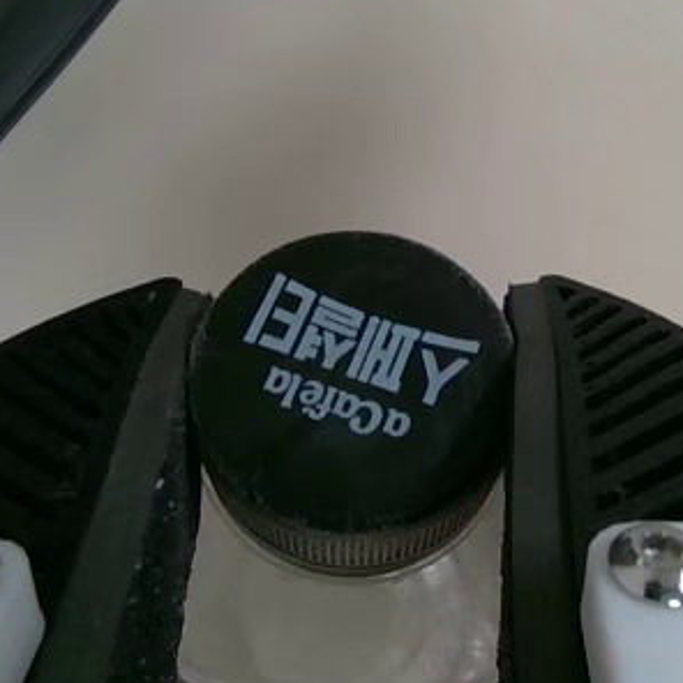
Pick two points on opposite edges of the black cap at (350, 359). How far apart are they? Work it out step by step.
Real span ≈ 4.1 cm
Edges: (350, 234), (350, 573)
Apparent span = 573 - 234 = 339 px
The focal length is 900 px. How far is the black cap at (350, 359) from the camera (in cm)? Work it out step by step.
Distance = focal length · real span / apparent span = 900 · 4.1 / 339 = 10.9 cm
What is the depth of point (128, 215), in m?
0.338
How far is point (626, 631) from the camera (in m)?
0.063
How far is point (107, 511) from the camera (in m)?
0.082
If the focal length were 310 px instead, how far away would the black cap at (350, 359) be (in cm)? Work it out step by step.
Distance = focal length · real span / apparent span = 310 · 4.1 / 339 = 3.7 cm
